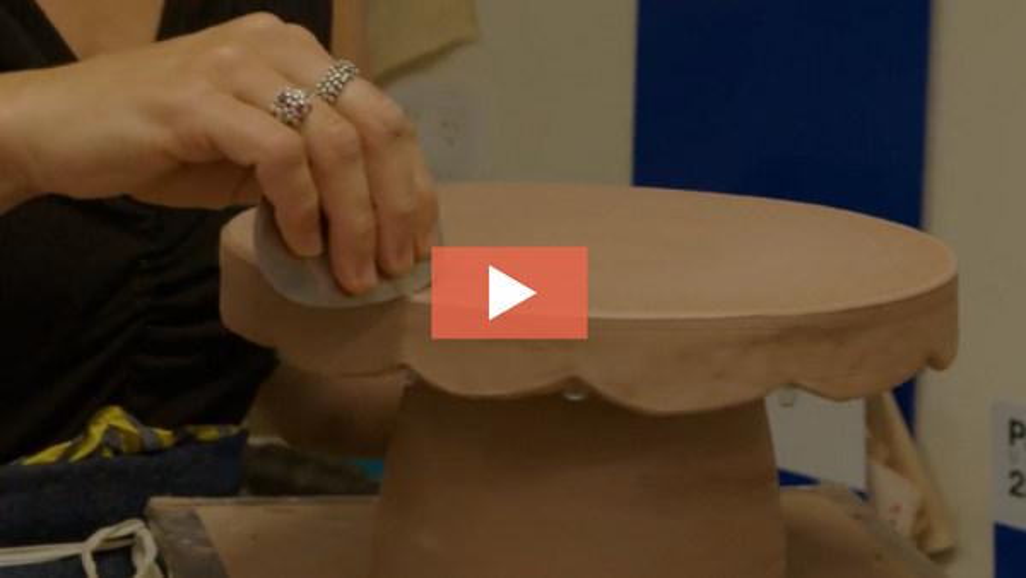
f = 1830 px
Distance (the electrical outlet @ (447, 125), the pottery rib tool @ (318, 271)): 1.09 m
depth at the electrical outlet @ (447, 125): 1.97 m
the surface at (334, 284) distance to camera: 0.89 m
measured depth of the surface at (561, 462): 0.93 m
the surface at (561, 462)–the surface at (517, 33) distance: 1.01 m
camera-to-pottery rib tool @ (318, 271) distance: 0.89 m
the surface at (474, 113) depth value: 1.94 m
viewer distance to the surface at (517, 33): 1.87 m
